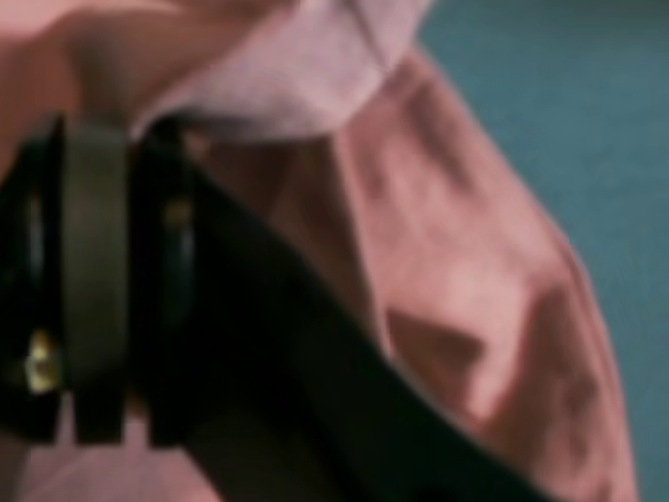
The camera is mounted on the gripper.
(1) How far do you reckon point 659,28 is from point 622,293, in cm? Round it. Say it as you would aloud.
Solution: Seven centimetres.
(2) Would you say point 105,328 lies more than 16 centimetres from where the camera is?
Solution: No.
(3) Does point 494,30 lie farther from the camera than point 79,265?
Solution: Yes.
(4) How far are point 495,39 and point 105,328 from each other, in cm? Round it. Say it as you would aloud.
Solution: Sixteen centimetres.
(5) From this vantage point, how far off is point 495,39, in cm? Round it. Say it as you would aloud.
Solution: Twenty-two centimetres.
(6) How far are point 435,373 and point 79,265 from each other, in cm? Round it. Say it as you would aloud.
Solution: Twelve centimetres.
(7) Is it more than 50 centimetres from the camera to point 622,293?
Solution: No.
